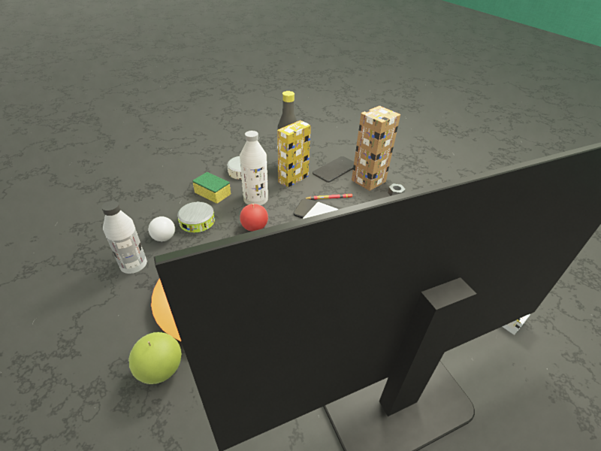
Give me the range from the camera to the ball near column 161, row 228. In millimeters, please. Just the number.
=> 804
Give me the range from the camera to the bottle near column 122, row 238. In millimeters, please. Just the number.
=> 703
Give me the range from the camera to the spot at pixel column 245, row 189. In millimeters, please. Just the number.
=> 929
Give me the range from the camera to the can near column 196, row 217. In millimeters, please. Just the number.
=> 855
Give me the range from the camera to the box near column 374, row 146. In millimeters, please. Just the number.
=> 937
